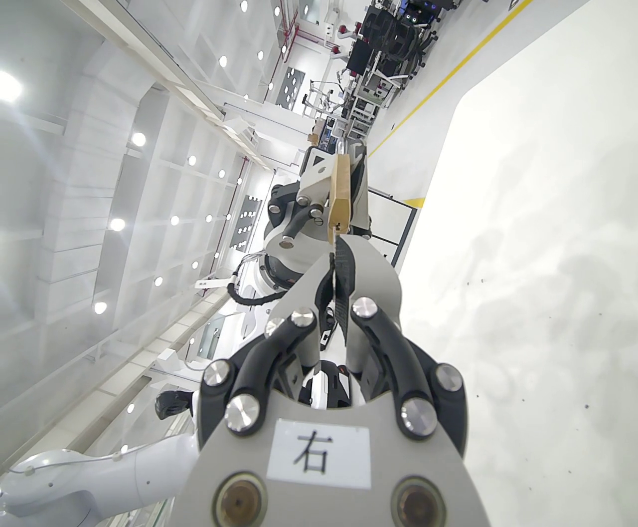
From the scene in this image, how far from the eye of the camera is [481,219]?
320 millimetres

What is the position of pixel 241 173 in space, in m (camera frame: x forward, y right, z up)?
(6.189, -2.151, 1.934)

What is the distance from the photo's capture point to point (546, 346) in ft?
0.628

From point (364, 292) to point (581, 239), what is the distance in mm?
221

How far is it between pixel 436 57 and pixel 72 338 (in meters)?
6.317

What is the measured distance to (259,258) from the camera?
0.821ft

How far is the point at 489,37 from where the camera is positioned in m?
1.858

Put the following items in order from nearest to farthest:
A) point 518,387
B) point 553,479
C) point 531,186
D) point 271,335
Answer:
point 271,335
point 553,479
point 518,387
point 531,186

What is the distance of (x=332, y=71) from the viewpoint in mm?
5636

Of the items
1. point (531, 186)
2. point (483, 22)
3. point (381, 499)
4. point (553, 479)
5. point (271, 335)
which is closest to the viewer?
point (381, 499)

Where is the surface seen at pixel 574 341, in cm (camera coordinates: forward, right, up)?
(17.1, 19.1, -7.2)

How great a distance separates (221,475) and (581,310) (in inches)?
10.02

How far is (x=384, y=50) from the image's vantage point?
3707mm

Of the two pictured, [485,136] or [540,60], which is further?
[485,136]

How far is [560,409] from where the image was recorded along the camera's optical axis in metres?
0.163

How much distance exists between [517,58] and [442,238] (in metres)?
0.284

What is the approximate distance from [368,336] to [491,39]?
277.6cm

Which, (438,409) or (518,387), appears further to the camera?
(518,387)

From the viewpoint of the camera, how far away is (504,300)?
0.246 m

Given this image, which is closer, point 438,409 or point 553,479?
point 438,409

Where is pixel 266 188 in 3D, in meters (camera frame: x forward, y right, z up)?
(6.249, -1.513, 1.552)

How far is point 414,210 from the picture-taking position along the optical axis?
7.239 ft

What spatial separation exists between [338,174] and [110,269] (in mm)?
4654
